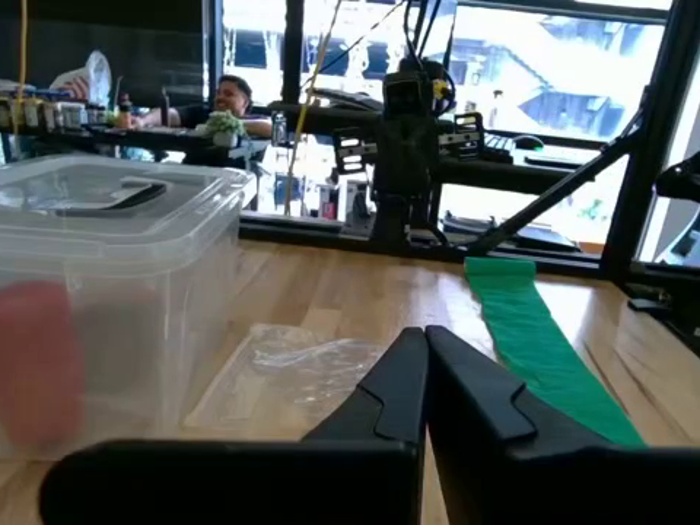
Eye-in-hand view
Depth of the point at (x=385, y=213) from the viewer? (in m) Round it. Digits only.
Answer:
0.74
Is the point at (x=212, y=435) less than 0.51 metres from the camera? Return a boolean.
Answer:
True
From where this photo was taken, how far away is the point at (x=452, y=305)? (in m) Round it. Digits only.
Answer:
0.60
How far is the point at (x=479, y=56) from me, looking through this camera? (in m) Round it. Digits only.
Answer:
2.58
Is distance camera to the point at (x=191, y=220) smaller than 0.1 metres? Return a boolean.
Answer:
False
